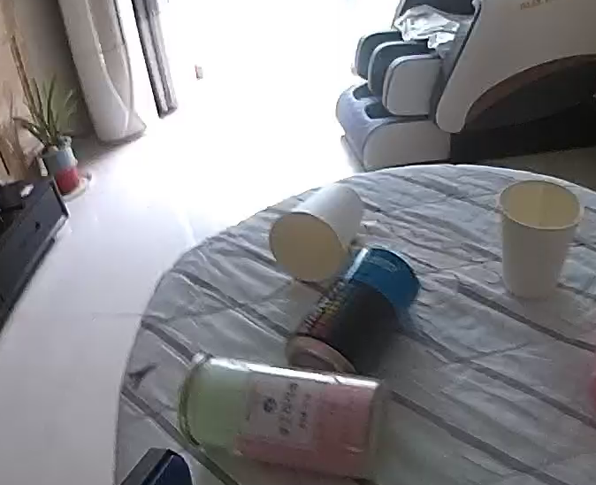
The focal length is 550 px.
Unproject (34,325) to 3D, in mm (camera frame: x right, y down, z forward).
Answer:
(-900, 250, 1675)

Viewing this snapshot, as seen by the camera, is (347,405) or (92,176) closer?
(347,405)

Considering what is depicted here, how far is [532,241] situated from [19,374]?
157.7 cm

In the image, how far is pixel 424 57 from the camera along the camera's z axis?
1794 millimetres

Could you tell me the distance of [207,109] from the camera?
2888 millimetres

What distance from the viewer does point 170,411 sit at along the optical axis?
1.352 ft

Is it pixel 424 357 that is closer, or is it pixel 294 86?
pixel 424 357

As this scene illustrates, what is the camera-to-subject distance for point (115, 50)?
2519mm

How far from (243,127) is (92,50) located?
0.887 m

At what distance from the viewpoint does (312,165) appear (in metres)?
2.196

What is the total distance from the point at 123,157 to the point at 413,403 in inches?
96.42

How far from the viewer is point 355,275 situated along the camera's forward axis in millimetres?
415

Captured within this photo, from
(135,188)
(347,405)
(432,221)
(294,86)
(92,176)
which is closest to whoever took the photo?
(347,405)

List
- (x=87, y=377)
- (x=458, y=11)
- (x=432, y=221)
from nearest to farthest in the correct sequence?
(x=432, y=221) < (x=87, y=377) < (x=458, y=11)

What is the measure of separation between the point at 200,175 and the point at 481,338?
197.2 cm

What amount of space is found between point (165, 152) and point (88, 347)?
1.221 metres

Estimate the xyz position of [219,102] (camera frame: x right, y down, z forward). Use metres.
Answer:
(-0.451, -0.772, 2.941)

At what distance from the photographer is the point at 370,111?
6.679ft

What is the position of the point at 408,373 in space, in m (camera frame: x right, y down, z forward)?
(0.084, 0.101, 0.405)

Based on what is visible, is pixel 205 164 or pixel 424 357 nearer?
pixel 424 357

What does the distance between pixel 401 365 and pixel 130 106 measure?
2.610 m

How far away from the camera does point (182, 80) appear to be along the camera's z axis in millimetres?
3042

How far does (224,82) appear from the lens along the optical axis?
3.199m
